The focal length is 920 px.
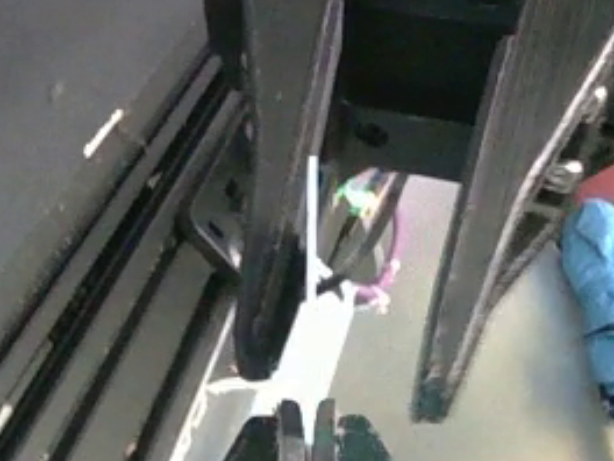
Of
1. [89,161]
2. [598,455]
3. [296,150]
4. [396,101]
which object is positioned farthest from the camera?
[598,455]

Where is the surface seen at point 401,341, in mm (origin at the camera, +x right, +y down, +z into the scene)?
(58, 67, 571)

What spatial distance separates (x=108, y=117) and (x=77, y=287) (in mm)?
102

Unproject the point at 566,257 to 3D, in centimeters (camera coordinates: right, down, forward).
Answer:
(24.4, 2.4, 86.6)

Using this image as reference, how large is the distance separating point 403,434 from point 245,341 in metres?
0.398

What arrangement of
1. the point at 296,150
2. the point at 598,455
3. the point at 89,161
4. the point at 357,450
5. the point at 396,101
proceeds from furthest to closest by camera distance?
the point at 598,455 → the point at 89,161 → the point at 396,101 → the point at 296,150 → the point at 357,450

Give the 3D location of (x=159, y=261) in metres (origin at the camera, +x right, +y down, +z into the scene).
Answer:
(-0.069, 0.014, 0.431)

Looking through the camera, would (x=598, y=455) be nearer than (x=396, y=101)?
No

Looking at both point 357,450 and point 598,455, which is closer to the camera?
point 357,450

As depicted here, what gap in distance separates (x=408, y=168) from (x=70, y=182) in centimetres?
23.5

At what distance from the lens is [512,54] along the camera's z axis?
152 millimetres

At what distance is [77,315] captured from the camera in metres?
0.379

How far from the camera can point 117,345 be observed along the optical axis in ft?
1.270

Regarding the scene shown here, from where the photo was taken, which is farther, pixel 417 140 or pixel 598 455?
pixel 598 455

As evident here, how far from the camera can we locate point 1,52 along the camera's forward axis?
409mm

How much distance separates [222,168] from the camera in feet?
1.595

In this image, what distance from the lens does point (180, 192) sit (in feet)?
1.518

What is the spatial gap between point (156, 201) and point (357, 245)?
0.536ft

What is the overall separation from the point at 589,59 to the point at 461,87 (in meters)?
0.048

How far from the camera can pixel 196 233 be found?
1.472 feet

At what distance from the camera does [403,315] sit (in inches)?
23.12

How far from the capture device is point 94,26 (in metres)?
0.470

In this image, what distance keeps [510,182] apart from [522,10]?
0.033 metres
